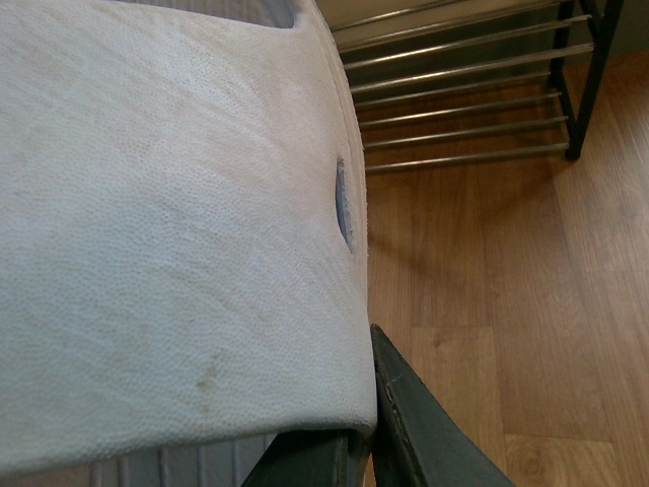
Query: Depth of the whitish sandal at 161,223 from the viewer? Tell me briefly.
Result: Around 57mm.
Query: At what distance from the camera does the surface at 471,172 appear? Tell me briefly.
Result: The camera is 649mm from the surface at 471,172.
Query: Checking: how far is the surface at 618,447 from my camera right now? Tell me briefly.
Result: 417mm.
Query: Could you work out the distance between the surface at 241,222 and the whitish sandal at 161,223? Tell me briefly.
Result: I get 11mm.
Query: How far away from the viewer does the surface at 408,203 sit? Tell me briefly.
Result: The depth is 656mm.
